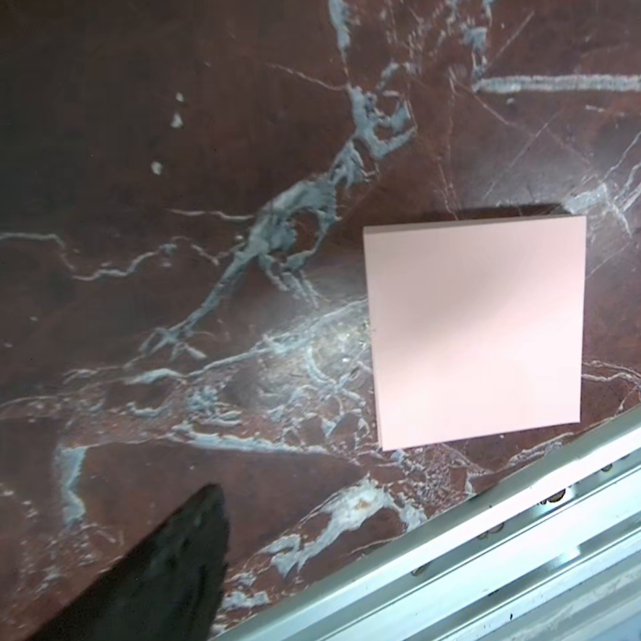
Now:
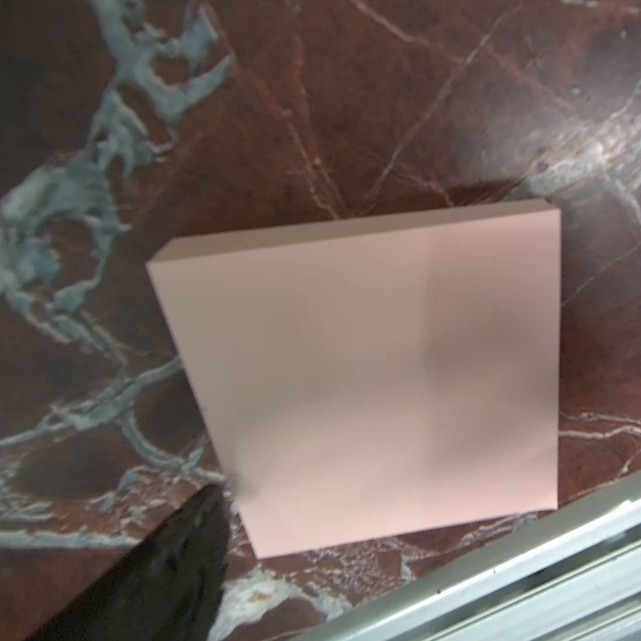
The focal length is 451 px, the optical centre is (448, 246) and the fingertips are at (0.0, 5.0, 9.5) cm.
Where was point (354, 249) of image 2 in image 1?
[474, 234]
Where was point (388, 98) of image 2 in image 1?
[493, 153]
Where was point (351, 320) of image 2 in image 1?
[467, 277]
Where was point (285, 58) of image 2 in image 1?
[443, 130]
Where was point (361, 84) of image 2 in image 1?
[480, 145]
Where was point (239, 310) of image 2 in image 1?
[406, 266]
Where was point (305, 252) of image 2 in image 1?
[448, 233]
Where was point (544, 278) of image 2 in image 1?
[576, 257]
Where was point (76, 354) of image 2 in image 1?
[289, 298]
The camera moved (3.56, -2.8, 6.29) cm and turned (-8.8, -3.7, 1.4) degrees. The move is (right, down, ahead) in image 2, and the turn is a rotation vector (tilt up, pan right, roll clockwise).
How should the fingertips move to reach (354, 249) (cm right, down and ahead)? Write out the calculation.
Match in image 1: (474, 234)
Lens distortion: small
Without the rotation = (474, 234) rotated by (8.8, 3.7, -1.4) degrees = (503, 163)
Disparity in x = 503 - 354 = 149 px
Pixels from centre = 503 - 448 = 55 px
Depth = (focal length * move right - pixels from centre * move ahead) / disparity = (451 * 3.56 - 55 * 6.29) / 149 = (1605.56 - 345.95) / 149 = 1259.61 / 149 = 8.5 cm
Right of the camera = (x - centre x) * depth / focal length = (354 - 448) * 8.5 / 451 = -1.8 cm
Down from the camera = (y - centre y) * depth / focal length = (249 - 246) * 8.5 / 451 = 0.1 cm
From the fingertips = (right, down, depth) - fingertips = (-1.8, 0.1, 8.5) - (0.0, 5.0, 9.5) = (-1.8, -4.9, -1.0) cm
Would closing now pinch that exact spot? no
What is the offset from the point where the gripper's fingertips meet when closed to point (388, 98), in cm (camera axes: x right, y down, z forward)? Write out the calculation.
Match in image 1: (493, 153)
Lens distortion: small
Without the rotation = (493, 153) rotated by (8.8, 3.7, -1.4) degrees = (522, 75)
Disparity in x = 522 - 388 = 134 px
Pixels from centre = 522 - 448 = 74 px
Depth = (focal length * move right - pixels from centre * move ahead) / disparity = (451 * 3.56 - 74 * 6.29) / 134 = (1605.56 - 465.46) / 134 = 1140.1 / 134 = 8.5 cm
Right of the camera ~ -1.1 cm
Down from the camera ~ -2.6 cm
From the fingertips = (right, down, depth) - fingertips = (-1.1, -2.6, 8.5) - (0.0, 5.0, 9.5) = (-1.1, -7.6, -1.0) cm
Would closing now pinch that exact spot? no
